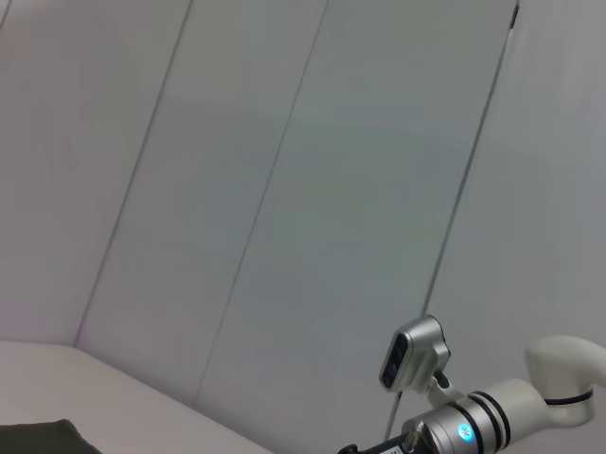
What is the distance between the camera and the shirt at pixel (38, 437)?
0.683 m.
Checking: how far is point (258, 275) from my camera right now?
1.051 m.
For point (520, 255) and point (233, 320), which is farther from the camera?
Point (233, 320).
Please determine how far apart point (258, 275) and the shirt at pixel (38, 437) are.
0.465 m.
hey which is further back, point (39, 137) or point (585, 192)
Point (39, 137).
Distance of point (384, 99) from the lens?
1.021 m.
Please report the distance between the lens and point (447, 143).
0.951 m.
